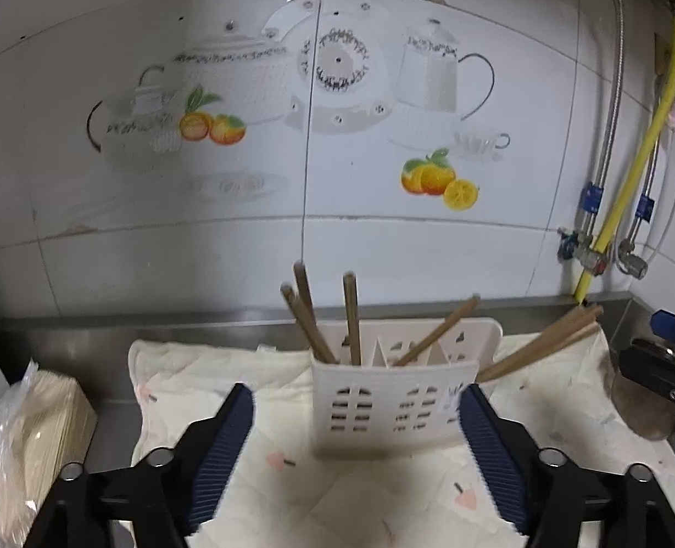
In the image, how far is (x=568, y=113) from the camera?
32.9 cm

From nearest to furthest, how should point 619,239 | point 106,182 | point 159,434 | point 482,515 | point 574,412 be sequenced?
point 482,515, point 106,182, point 159,434, point 574,412, point 619,239

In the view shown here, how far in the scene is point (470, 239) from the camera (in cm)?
39.2

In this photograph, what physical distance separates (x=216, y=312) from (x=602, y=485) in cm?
38.0

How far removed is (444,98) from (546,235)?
24.6cm

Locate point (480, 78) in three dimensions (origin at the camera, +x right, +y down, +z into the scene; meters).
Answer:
(0.150, -0.217, 0.301)

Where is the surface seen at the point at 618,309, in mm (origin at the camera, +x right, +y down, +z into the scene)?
(545, 57, 490)

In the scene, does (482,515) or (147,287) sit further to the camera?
(147,287)

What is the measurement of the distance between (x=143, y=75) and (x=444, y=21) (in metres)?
0.302

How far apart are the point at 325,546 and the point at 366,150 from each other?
1.254 feet

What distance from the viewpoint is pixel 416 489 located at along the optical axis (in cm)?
29.1

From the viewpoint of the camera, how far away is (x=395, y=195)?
1.153 feet

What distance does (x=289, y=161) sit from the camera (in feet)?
1.036

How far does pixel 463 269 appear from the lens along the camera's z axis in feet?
1.347

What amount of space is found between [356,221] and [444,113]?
15.2 centimetres

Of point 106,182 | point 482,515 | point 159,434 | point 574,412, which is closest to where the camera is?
point 482,515

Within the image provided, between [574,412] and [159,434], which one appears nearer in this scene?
[159,434]

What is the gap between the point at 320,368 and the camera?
0.266 metres

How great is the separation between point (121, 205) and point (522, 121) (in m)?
0.455

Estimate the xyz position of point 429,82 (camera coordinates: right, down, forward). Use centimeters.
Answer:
(9.0, -19.9, 29.8)

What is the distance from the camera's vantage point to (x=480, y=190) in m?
0.364

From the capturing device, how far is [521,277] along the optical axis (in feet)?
1.429
